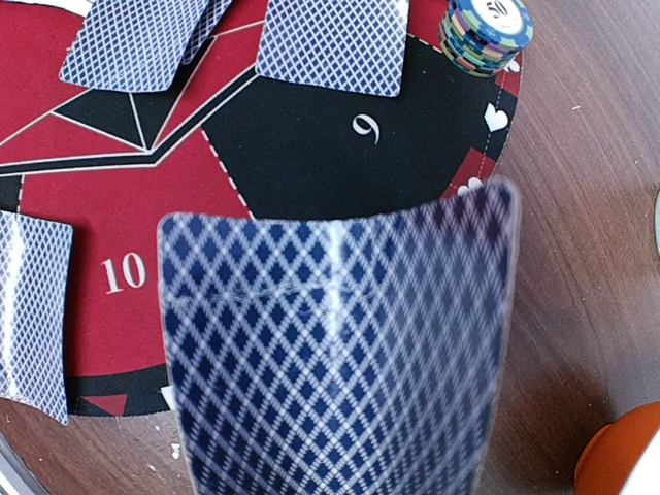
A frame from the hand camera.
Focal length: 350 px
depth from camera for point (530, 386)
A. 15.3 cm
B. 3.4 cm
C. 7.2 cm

A.

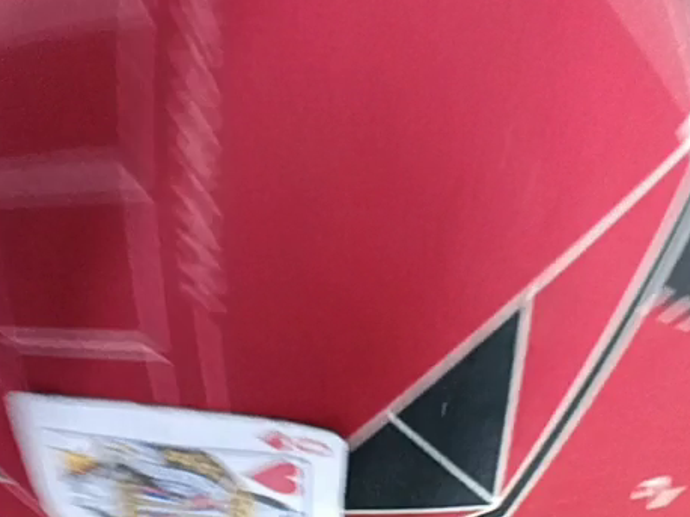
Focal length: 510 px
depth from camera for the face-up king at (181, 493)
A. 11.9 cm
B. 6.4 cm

A.

